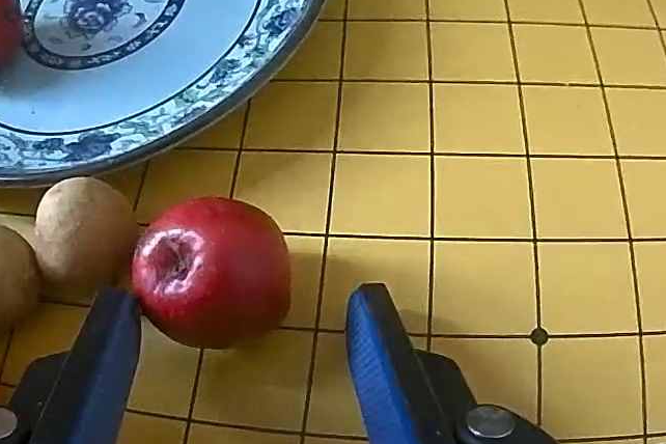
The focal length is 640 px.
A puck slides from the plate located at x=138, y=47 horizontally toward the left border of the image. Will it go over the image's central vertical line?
No

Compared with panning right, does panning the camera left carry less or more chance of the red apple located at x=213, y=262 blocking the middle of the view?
More

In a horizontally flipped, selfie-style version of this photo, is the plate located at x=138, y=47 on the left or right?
Right

